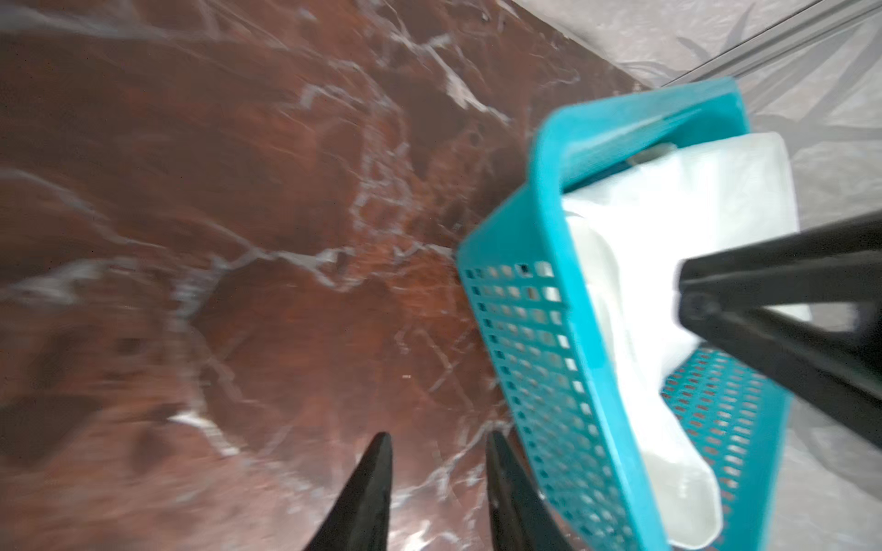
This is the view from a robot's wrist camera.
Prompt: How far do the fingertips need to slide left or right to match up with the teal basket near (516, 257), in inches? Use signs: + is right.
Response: 1.4

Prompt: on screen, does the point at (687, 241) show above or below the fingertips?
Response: above

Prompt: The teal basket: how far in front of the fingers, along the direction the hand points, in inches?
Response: 2.6

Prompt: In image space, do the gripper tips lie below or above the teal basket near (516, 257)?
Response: below

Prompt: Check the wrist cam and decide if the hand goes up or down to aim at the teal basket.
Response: up

